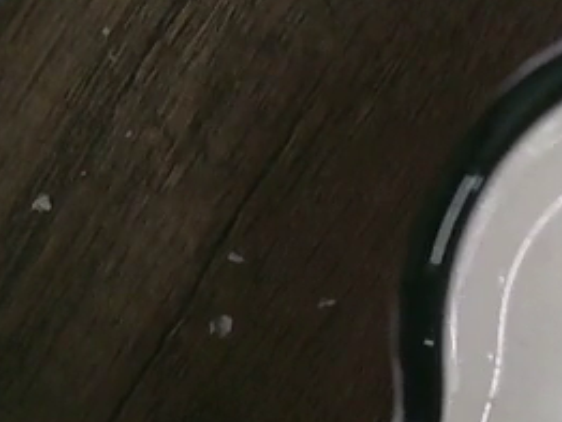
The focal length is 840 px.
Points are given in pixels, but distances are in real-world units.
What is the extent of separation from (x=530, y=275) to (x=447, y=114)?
0.077 feet

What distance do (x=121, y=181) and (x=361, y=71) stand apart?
3.2 centimetres

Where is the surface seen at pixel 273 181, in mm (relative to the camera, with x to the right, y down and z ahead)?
(-1, -4, 107)

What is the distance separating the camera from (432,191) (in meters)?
0.11

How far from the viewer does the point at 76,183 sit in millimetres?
108

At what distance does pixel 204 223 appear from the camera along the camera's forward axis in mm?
108

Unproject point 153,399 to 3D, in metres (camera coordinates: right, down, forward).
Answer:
(-0.016, 0.024, 0.109)

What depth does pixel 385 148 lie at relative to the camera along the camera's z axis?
0.351 feet

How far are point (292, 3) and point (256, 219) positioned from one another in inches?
1.06

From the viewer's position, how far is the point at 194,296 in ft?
0.36

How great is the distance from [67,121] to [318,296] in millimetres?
37

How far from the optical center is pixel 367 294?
0.354 ft

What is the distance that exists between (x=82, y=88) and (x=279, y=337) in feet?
0.13

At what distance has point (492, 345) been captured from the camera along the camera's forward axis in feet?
0.34

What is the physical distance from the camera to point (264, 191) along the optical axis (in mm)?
107

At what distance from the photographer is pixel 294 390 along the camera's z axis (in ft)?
0.36

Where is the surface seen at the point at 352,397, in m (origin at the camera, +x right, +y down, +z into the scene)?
(0.009, 0.024, 0.109)

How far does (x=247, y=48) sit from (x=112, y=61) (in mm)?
16
